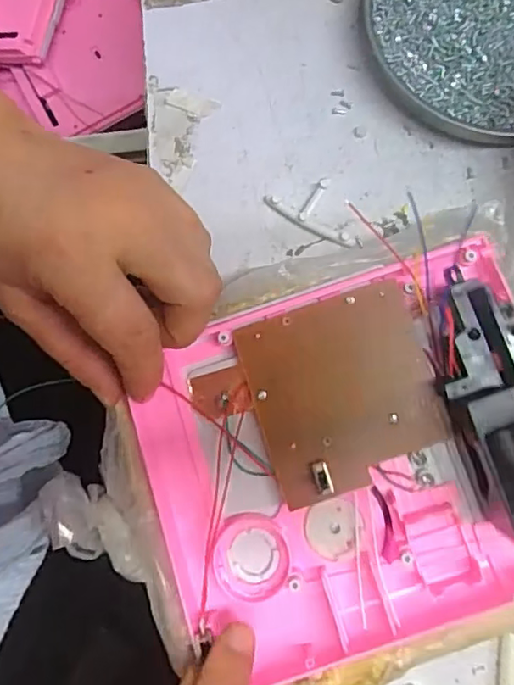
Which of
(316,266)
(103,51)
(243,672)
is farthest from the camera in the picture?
(103,51)

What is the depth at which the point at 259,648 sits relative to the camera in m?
0.249

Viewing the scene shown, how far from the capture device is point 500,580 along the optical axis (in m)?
0.242

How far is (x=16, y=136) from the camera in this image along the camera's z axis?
23.3 centimetres

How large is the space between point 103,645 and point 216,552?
0.147 metres

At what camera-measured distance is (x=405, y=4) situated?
27.6cm

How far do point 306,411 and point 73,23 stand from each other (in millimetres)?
557

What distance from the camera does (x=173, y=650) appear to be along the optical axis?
0.837ft

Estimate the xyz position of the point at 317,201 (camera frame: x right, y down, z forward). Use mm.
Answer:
(31, -72, 285)

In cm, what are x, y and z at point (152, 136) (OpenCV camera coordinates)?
(-5.6, -11.1, 29.6)

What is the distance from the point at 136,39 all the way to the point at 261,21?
35.8 cm

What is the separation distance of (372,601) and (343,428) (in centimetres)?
6.6

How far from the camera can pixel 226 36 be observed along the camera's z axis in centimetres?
29.5

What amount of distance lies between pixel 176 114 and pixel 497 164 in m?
0.169

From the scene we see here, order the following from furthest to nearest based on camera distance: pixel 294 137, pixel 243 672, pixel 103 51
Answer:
pixel 103 51 > pixel 294 137 > pixel 243 672

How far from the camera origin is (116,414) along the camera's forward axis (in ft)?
0.829

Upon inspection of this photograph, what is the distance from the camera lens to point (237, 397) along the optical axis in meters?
0.254

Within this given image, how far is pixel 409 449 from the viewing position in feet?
0.794

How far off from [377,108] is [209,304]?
0.150 metres

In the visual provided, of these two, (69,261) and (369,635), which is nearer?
(69,261)

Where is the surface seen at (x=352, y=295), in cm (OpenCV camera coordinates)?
(4.1, -2.1, 24.5)

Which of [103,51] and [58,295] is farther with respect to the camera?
[103,51]

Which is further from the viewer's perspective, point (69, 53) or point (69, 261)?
point (69, 53)
